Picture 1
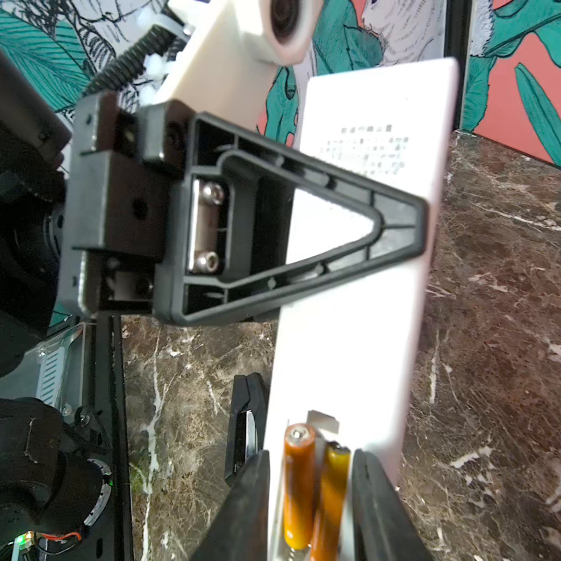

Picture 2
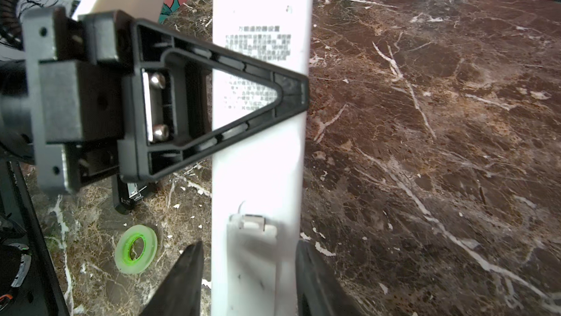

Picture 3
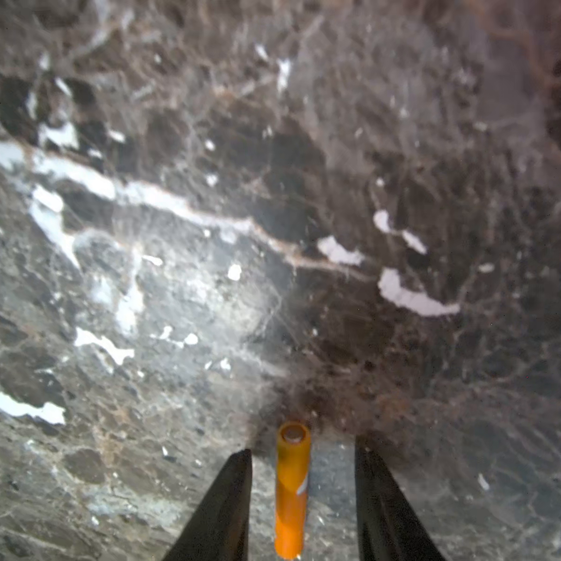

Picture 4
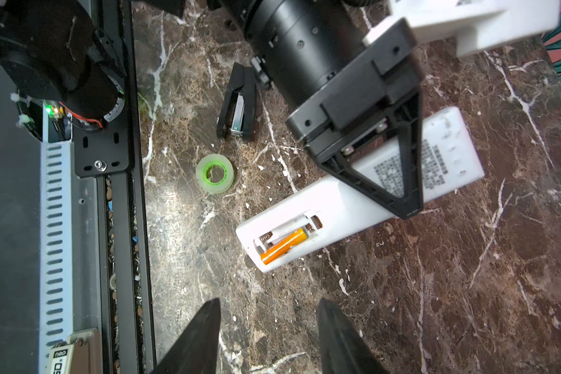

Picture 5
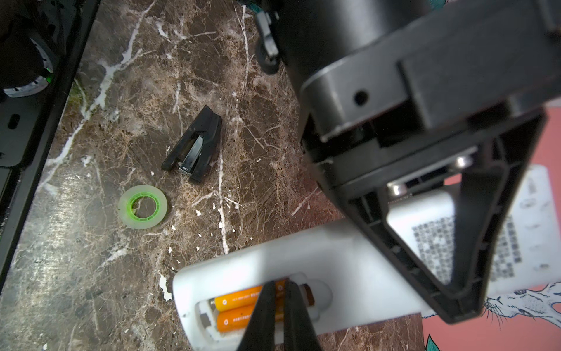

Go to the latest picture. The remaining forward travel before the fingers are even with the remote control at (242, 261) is 0.4 in.
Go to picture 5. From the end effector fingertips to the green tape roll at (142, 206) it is 9.0 in.
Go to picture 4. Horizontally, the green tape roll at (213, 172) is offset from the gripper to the left.
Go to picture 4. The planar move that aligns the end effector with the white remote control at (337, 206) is 2.1 in to the right and 0.2 in up.
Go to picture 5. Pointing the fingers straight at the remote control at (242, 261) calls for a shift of 0.7 in to the left and 0.3 in up.
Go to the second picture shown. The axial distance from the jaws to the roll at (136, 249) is 5.2 in.
